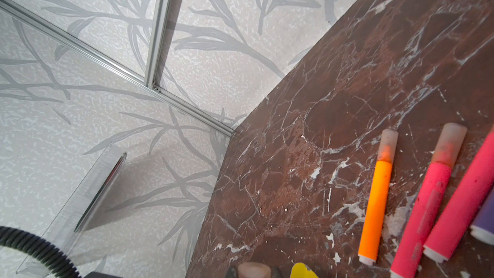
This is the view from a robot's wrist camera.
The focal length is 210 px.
If the camera had to face away from the translucent pinkish pen cap at 453,133, which way would it rotate, right or left?
Answer: left
After exchanging the two side halves of this picture, would the left half contain the translucent pinkish pen cap at 453,133?
Answer: yes
